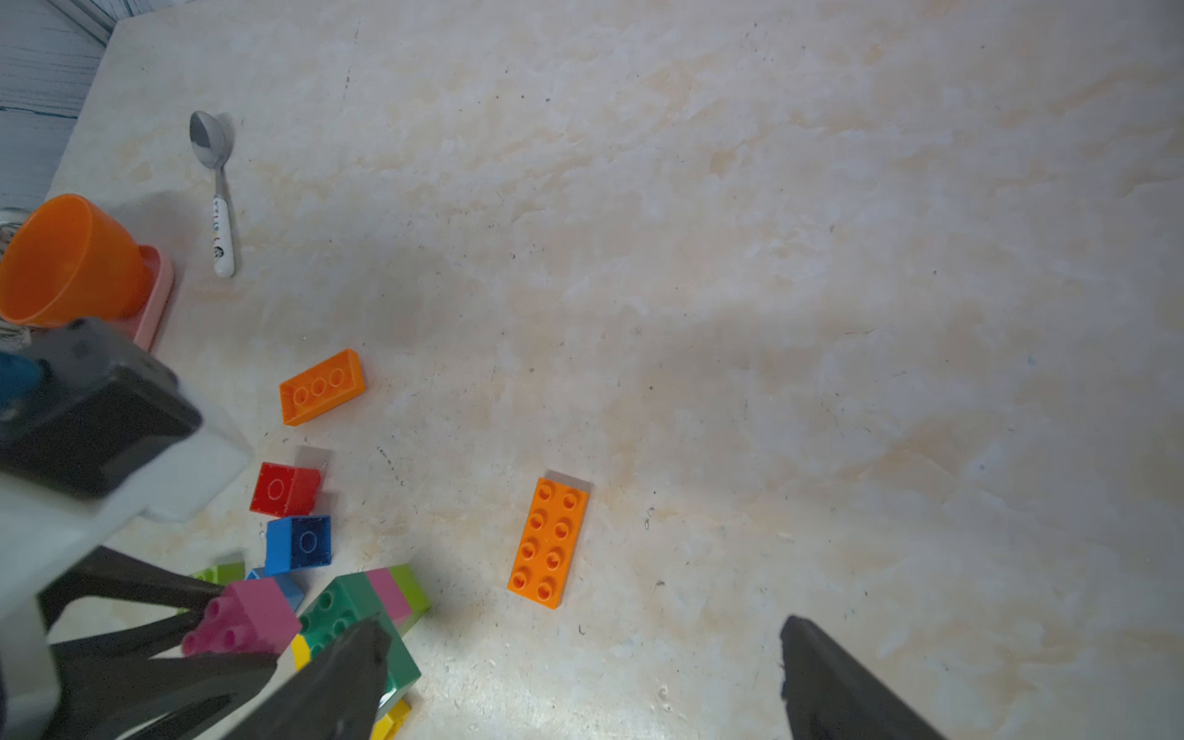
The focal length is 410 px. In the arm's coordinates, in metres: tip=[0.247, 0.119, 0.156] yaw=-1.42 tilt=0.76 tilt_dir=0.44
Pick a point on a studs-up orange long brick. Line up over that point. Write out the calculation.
Studs-up orange long brick: pixel (561, 502)
Spot straight below the gripper: (653, 560)
Offset right in the image ~ -0.052 m
Offset up in the image ~ 0.029 m
Image right, in the arm's axes = (cos(yaw), sin(yaw)) = (cos(-1.42), sin(-1.42)) = (0.150, -0.989)
Image up, in the arm's axes = (-sin(yaw), cos(yaw)) = (0.989, 0.150)
Move = offset right * image right + offset up * image up = -0.052 * (0.150, -0.989) + 0.029 * (0.989, 0.150) = (0.021, 0.056) m
New position = tip + move = (0.247, 0.119) + (0.021, 0.056) = (0.268, 0.175) m
Length of the move = sqrt(0.021**2 + 0.056**2) = 0.060 m
Lined up before the move (within 0.02 m)? 0.060 >= 0.02, so no
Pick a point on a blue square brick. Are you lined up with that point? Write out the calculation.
Blue square brick: pixel (298, 535)
Spot straight below the gripper: (653, 560)
Offset right in the image ~ -0.224 m
Offset up in the image ~ 0.008 m
Image right, in the arm's axes = (cos(yaw), sin(yaw)) = (cos(-1.42), sin(-1.42)) = (0.150, -0.989)
Image up, in the arm's axes = (-sin(yaw), cos(yaw)) = (0.989, 0.150)
Move = offset right * image right + offset up * image up = -0.224 * (0.150, -0.989) + 0.008 * (0.989, 0.150) = (-0.026, 0.223) m
New position = tip + move = (0.247, 0.119) + (-0.026, 0.223) = (0.221, 0.342) m
Length of the move = sqrt((-0.026)**2 + 0.223**2) = 0.225 m
Lined up (within 0.02 m)? 0.225 >= 0.02, so no
